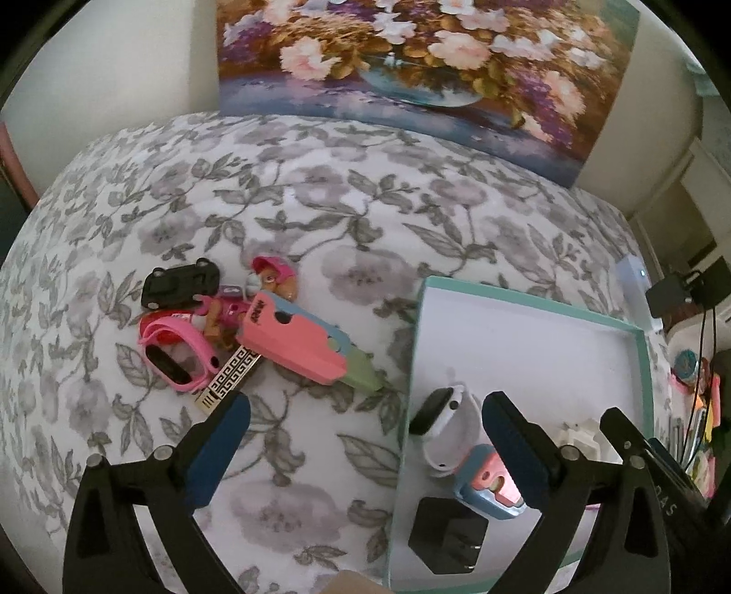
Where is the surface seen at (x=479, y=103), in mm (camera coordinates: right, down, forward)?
(158, -289, 281)

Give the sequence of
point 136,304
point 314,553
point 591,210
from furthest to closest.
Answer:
point 591,210 > point 136,304 > point 314,553

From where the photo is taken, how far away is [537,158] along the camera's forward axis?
1.052ft

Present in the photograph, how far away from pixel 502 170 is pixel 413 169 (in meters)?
0.146

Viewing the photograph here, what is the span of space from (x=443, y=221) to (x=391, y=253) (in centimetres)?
7.4

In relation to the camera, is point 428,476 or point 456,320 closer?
point 428,476

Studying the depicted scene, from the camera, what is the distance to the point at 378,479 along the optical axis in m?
0.168

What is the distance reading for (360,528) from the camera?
151 mm

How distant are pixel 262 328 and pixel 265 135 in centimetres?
30.7

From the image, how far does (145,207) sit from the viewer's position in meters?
0.247

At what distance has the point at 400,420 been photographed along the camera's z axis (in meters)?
0.186

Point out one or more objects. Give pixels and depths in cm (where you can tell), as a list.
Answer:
- teal-rimmed white tray [525, 303]: 21.2 cm
- black charger [448, 543]: 10.8 cm
- pink-and-blue case [484, 489]: 13.6 cm
- flower painting [411, 60]
- white smartwatch [438, 406]: 16.1 cm

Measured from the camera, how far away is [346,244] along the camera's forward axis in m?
0.242

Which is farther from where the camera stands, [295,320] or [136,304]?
[136,304]

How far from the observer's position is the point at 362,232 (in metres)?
0.247

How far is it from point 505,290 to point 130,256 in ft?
1.191

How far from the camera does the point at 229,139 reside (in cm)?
30.7

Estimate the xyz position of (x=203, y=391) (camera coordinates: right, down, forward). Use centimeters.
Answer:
(-10.7, 5.2, 16.0)
